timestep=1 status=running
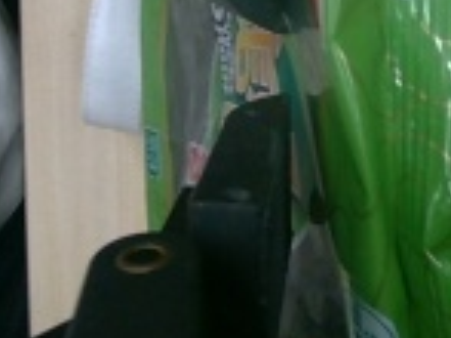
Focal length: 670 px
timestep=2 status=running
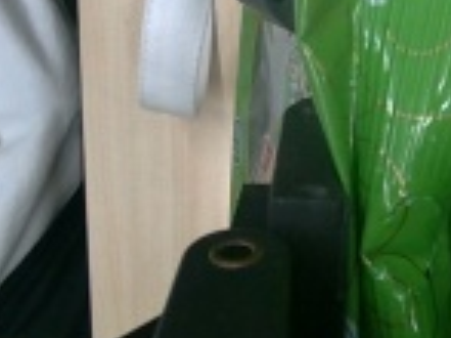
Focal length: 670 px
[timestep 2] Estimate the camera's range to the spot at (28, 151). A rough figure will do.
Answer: approximately 379 mm
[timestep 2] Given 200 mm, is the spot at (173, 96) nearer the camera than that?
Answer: no
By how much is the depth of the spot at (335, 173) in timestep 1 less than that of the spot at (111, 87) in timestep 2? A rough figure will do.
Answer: 242 mm
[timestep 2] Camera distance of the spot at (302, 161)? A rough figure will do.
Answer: approximately 86 mm
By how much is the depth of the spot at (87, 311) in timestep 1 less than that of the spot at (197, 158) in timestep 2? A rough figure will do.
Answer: 256 mm
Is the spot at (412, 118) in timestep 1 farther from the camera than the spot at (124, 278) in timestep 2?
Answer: no
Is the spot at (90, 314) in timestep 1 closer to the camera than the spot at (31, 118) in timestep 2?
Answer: yes
